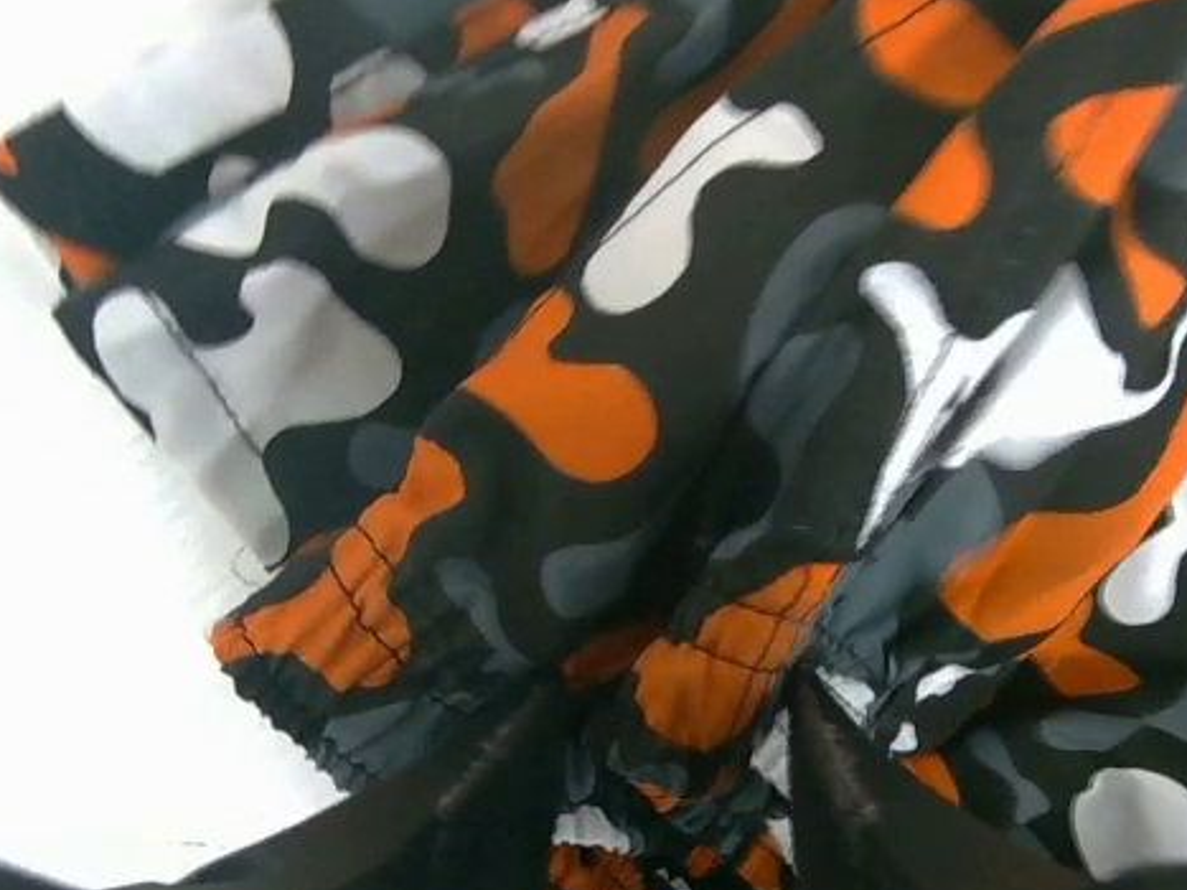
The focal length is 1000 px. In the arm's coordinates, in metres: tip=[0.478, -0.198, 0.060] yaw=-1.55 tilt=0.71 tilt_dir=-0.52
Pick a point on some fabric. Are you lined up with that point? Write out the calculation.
Fabric: pixel (1007, 344)
Going straight down, the gripper lands at: (671, 683)
Error right in the picture ≈ 0.036 m
Error up in the picture ≈ 0.050 m
Picture right, in the arm's axes = (cos(yaw), sin(yaw)) = (cos(-1.55), sin(-1.55)) = (0.021, -1.000)
Picture up, in the arm's axes = (-sin(yaw), cos(yaw)) = (1.000, 0.021)
Move = error right · picture right + error up · picture up = 0.036 · (0.021, -1.000) + 0.050 · (1.000, 0.021) = (0.051, -0.035) m
Target = tip + move = (0.478, -0.198) + (0.051, -0.035) = (0.529, -0.233) m
Length of the move = √(0.051² + (-0.035)²) = 0.062 m
Lined up (within 0.02 m)? 0.062 ≥ 0.02, so no
